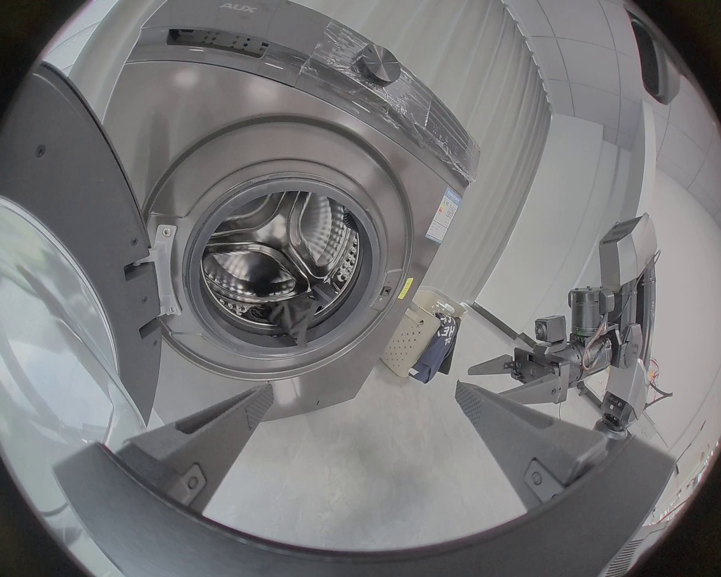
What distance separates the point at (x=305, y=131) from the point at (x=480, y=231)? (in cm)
181.9
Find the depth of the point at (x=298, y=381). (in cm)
42.4
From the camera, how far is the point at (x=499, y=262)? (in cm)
206.1
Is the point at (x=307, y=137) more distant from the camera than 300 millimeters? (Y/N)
N
